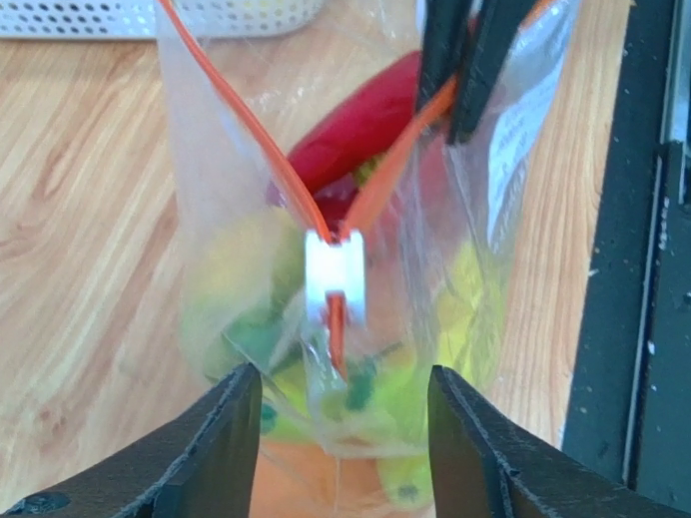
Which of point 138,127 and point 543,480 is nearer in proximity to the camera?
point 543,480

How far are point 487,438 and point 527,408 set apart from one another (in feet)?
0.89

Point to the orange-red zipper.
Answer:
(219,90)

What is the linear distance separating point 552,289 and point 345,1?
29.4cm

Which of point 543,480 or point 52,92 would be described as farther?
point 52,92

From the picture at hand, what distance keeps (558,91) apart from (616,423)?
0.24 m

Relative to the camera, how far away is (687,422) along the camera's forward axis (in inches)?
13.47

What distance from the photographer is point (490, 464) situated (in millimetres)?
90

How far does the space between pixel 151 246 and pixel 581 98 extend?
316mm

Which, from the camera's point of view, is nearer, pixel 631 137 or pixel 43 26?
pixel 631 137

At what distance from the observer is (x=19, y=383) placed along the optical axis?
0.37m

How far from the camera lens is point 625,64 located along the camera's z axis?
49.1cm

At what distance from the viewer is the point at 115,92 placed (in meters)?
0.49

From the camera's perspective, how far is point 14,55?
0.52m

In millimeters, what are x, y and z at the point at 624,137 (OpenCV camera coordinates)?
(195, -84, 456)

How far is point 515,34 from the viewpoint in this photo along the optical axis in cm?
12.8

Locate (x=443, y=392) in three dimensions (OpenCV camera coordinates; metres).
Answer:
(0.020, 0.027, 0.130)

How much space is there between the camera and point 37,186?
447mm
